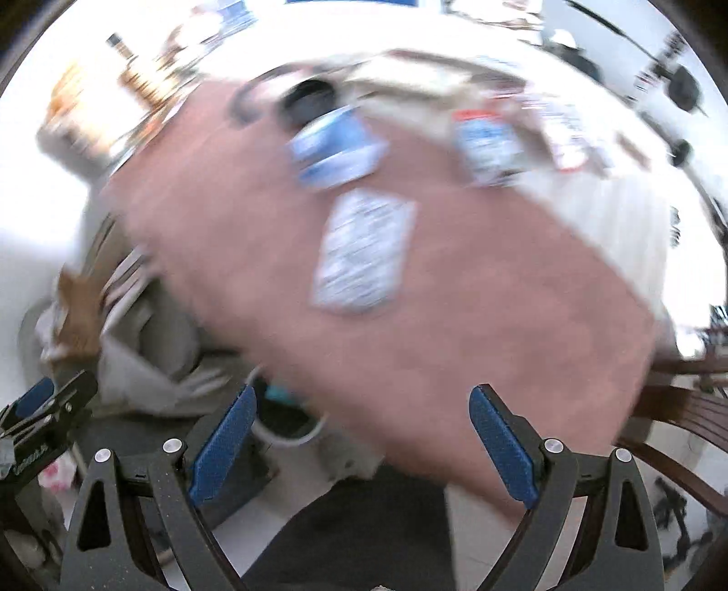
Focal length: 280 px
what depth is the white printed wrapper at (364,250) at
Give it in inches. Approx. 10.4 in
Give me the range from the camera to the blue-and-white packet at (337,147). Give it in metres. Approx. 0.266 m
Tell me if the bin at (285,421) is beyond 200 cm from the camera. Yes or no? No
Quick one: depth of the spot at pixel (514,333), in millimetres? Approx. 237 mm
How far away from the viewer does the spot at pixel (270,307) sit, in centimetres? Approx. 27.1 cm
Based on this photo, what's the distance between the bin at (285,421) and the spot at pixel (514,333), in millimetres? Approx. 747 mm
